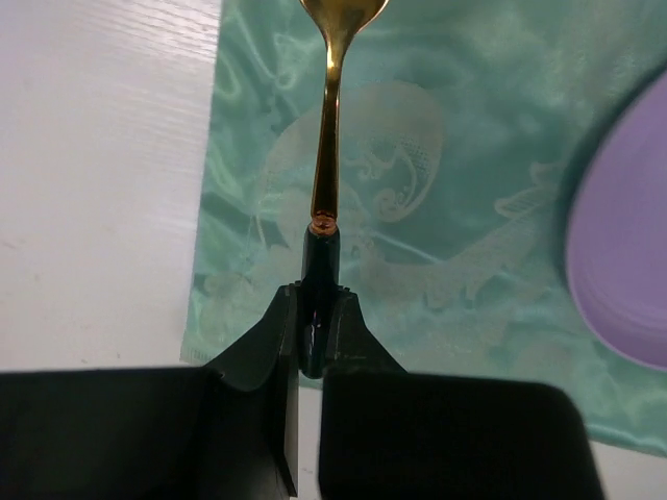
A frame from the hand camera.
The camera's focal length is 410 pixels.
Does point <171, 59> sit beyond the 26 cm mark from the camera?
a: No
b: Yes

a

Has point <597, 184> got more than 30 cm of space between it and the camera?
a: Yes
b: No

b

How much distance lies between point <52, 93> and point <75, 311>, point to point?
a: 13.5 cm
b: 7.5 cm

a

